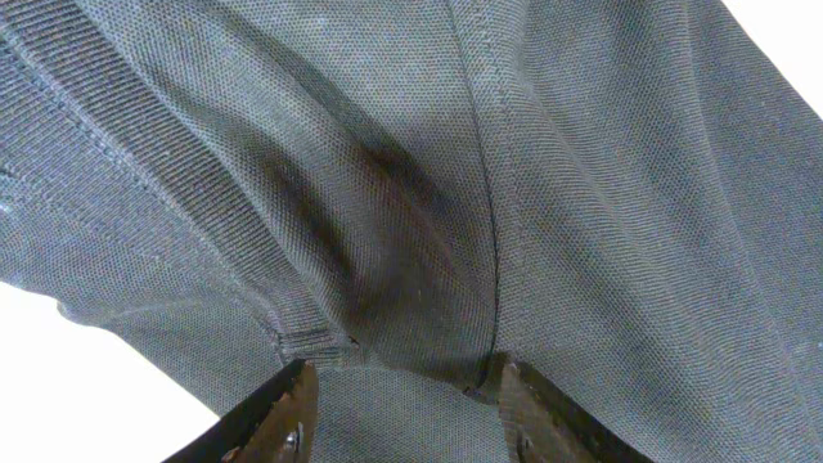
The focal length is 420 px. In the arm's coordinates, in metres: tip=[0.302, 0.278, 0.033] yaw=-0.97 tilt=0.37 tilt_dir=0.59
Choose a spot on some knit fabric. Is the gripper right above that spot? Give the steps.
Knit fabric: at (425, 153)
Spot straight below the gripper: (407, 351)
Error right in the image ≈ 0.004 m
Error up in the image ≈ 0.053 m
Image right, in the arm's axes = (cos(yaw), sin(yaw)) = (cos(-0.97), sin(-0.97)) = (0.565, -0.825)
Image up, in the arm's axes = (-sin(yaw), cos(yaw)) = (0.825, 0.565)
Move = error right × image right + error up × image up = 0.004 × (0.565, -0.825) + 0.053 × (0.825, 0.565) = (0.046, 0.027) m
Goal = tip + move = (0.302, 0.278) + (0.046, 0.027) = (0.348, 0.305) m
Length of the move = √(0.046² + 0.027²) = 0.053 m
Lined up (within 0.02 m)? 0.053 ≥ 0.02, so no
